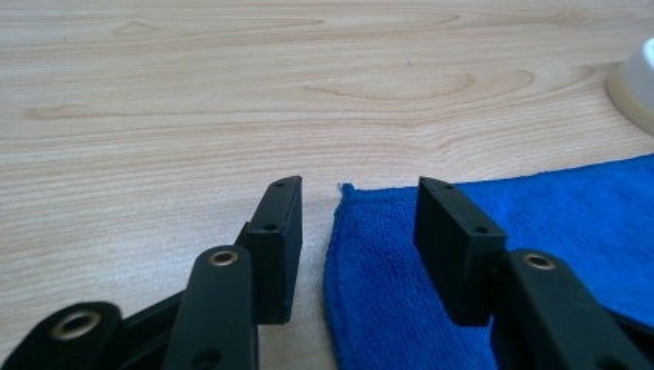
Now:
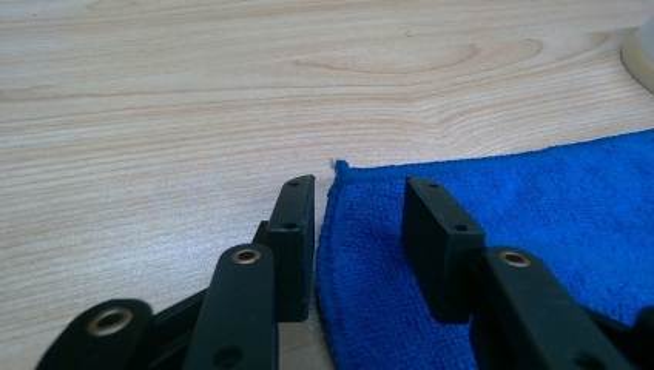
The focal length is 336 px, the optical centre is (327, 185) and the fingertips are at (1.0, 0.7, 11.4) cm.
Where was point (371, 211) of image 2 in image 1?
[374, 229]
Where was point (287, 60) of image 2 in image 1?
[297, 86]
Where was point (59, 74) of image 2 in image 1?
[87, 94]
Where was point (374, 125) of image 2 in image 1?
[377, 148]
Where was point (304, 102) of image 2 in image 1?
[313, 125]
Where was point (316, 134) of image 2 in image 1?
[324, 156]
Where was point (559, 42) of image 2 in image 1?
[549, 74]
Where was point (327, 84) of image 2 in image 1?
[334, 108]
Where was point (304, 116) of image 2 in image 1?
[313, 138]
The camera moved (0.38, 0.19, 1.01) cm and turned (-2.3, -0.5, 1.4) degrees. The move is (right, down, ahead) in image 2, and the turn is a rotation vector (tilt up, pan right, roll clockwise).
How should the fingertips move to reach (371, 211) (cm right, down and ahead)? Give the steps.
In image 1: (374, 229)
Lens distortion: small
Without the rotation = (374, 229) rotated by (2.3, 0.5, -1.4) degrees = (378, 214)
Shift in x = 378 - 371 = 7 px, too small to triangulate
Depth ≈ 10.8 cm
Right of the camera = (x - centre x) * depth / focal length = (371 - 327) * 10.8 / 336 = 1.4 cm
Down from the camera = (y - centre y) * depth / focal length = (211 - 185) * 10.8 / 336 = 0.8 cm
From the fingertips = (right, down, depth) - fingertips = (1.4, 0.8, 10.8) - (1.0, 0.7, 11.4) = (0.4, 0.1, -0.6) cm
Would the fingertips close on that exact spot? yes
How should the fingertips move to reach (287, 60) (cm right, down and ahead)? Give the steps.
In image 1: (297, 86)
Lens distortion: small
Without the rotation = (297, 86) rotated by (2.3, 0.5, -1.4) degrees = (297, 72)
Shift in y = 72 - 60 = 12 px
Pixels from centre = 72 - 185 = -113 px
Depth = (focal length * move down - pixels from centre * move ahead) / shift = (336 * 0.19 - (-113) * 1.01) / 12 = (63.84 - (-114.13)) / 12 = 177.97 / 12 = 14.8 cm
Right of the camera = (x - centre x) * depth / focal length = (287 - 327) * 14.8 / 336 = -1.8 cm
Down from the camera = (y - centre y) * depth / focal length = (60 - 185) * 14.8 / 336 = -5.5 cm
From the fingertips = (right, down, depth) - fingertips = (-1.8, -5.5, 14.8) - (1.0, 0.7, 11.4) = (-2.8, -6.2, 3.4) cm
Would the fingertips close on that exact spot? no
